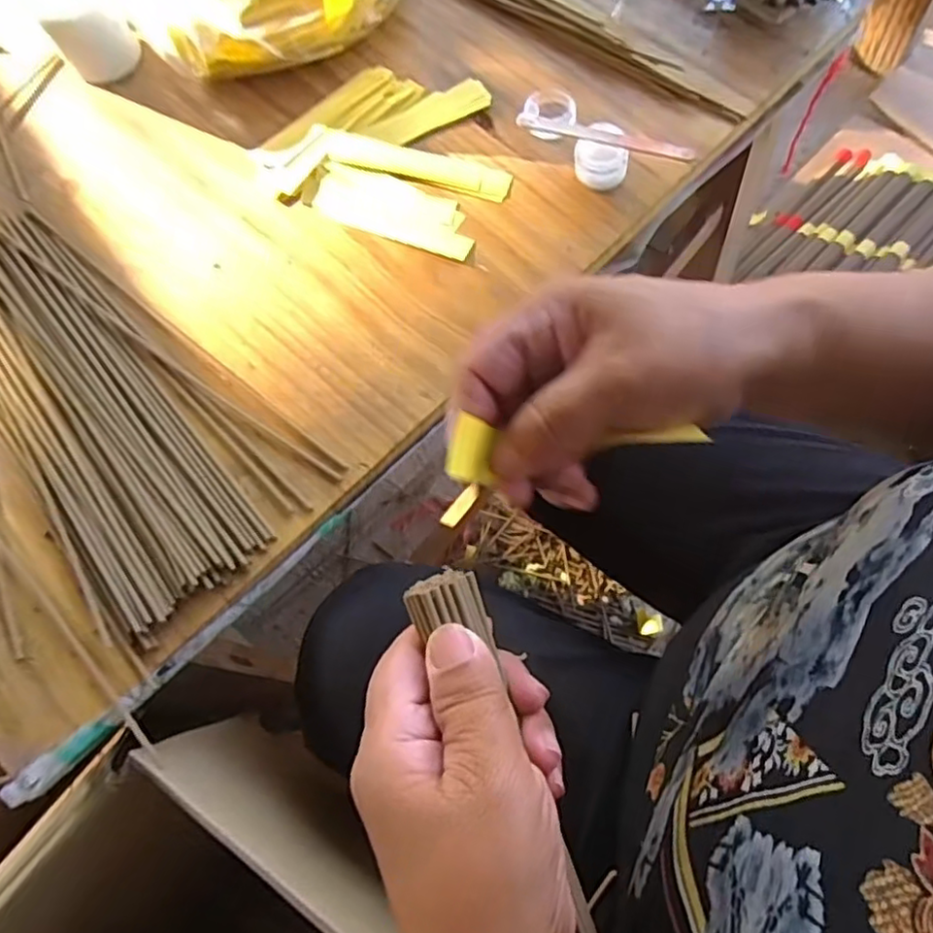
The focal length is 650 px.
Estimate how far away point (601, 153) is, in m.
0.441
